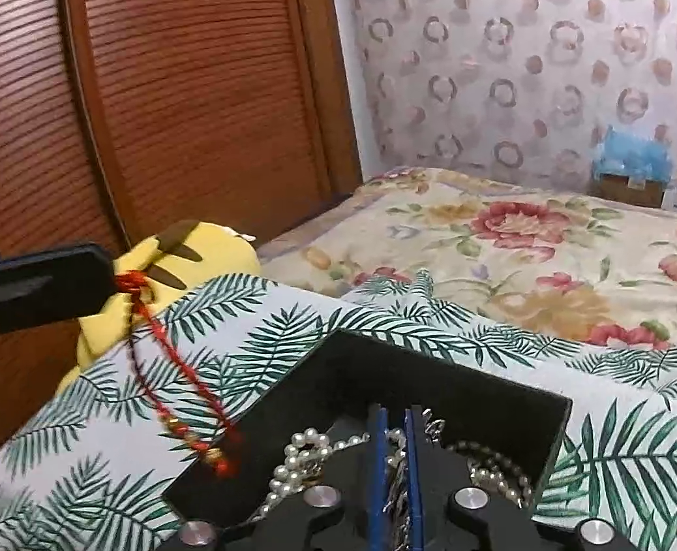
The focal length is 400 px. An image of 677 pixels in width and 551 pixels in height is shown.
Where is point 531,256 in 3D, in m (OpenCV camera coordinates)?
(0.448, -0.053, 0.864)

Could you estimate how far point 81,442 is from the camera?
259 millimetres

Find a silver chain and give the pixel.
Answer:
(398, 499)

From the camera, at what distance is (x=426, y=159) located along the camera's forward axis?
2.150 meters

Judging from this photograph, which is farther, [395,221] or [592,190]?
[592,190]

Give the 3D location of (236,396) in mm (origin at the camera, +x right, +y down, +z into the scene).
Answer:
(-74, 83, 270)

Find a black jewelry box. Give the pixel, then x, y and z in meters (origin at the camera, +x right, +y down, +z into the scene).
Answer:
[411, 375], at (0.035, 0.048, 0.189)

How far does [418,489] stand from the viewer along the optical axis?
7.9cm

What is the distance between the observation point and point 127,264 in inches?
25.37

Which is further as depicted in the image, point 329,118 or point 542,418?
point 329,118

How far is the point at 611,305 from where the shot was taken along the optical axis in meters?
0.651

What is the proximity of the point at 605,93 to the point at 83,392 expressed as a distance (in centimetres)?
204.0

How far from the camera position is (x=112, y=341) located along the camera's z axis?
0.543m

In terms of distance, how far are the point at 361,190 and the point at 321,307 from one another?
1085 mm

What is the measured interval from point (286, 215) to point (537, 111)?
1.310 m

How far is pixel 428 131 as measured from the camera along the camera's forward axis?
6.737ft

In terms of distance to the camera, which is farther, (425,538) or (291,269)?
(291,269)

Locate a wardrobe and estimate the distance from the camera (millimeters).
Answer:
(137,75), 770 millimeters

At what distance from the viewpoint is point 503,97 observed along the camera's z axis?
1715mm

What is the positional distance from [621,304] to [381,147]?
185.8cm

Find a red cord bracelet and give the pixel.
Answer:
[169,375]
